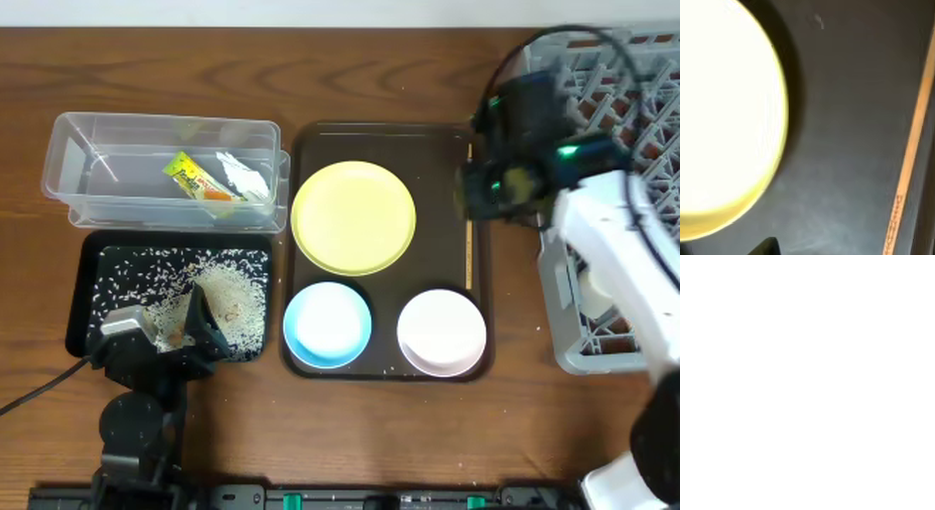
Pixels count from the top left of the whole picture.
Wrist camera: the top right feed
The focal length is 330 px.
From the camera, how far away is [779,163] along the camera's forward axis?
231 millimetres

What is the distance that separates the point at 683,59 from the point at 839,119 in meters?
0.12

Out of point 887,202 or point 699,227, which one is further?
point 699,227

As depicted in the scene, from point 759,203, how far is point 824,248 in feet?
0.18

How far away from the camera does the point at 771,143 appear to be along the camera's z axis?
0.22 metres

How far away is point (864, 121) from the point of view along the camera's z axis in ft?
0.70

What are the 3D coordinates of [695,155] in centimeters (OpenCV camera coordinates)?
(-7.8, 2.0, 24.4)

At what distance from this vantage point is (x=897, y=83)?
0.680ft

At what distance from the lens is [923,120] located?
20.4cm

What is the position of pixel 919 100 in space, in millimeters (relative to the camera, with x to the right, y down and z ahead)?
(72, -18, 204)

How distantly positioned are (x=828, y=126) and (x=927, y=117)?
65 millimetres

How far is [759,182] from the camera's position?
0.743ft

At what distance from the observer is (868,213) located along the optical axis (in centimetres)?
21.7

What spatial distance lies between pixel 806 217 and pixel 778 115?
0.240 ft

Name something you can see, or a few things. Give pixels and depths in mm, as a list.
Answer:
- chopstick (914, 144): 206 mm

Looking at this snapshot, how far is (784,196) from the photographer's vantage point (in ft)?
0.76

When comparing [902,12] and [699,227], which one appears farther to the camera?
[699,227]
